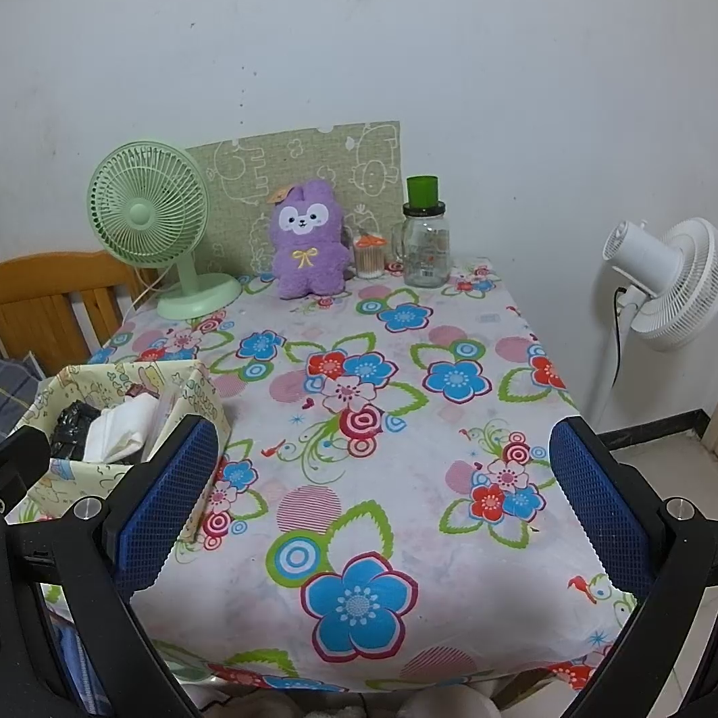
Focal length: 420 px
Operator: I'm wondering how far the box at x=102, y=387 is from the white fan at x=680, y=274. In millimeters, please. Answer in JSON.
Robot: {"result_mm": 942}
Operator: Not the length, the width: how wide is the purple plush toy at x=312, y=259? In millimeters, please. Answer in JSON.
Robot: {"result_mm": 123}
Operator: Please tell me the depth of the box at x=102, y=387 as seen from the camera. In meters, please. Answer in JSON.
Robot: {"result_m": 0.386}
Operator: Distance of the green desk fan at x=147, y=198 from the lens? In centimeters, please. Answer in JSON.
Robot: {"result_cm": 55.5}
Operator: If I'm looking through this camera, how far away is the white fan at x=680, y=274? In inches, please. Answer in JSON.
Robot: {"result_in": 25.7}
